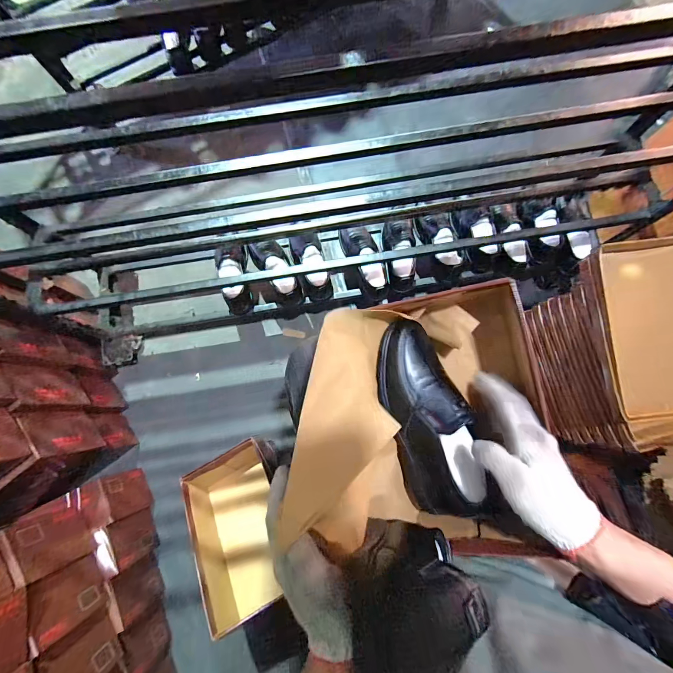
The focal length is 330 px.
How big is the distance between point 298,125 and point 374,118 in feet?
1.068

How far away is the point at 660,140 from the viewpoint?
900 millimetres

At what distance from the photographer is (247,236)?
3.256ft

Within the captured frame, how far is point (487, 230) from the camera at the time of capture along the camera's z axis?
964mm

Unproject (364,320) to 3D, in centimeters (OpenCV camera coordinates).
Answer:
(3.9, -2.3, 46.8)

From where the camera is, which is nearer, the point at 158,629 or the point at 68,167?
the point at 158,629

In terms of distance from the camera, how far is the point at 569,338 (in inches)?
30.58

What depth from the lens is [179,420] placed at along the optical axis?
1.097 m

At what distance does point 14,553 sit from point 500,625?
2.735 ft

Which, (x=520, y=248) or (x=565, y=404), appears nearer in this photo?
(x=565, y=404)

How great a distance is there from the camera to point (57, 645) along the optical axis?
622 mm

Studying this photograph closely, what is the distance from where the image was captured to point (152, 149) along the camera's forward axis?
49.55 inches

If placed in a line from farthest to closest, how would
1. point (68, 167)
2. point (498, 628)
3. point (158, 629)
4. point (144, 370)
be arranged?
point (68, 167), point (144, 370), point (158, 629), point (498, 628)

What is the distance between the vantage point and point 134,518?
34.62 inches

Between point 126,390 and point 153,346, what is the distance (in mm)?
162

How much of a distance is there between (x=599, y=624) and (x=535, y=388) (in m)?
0.709

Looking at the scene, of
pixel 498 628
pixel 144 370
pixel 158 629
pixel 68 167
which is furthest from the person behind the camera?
pixel 68 167

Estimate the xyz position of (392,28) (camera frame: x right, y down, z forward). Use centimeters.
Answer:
(24.6, -136.2, 146.3)

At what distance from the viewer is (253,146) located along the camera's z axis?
133.1cm

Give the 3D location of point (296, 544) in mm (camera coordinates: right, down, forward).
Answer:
(-36, 187, 297)

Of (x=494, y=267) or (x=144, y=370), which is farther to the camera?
(x=144, y=370)

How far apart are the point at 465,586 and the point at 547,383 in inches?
30.11

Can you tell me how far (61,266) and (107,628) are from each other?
85.5cm
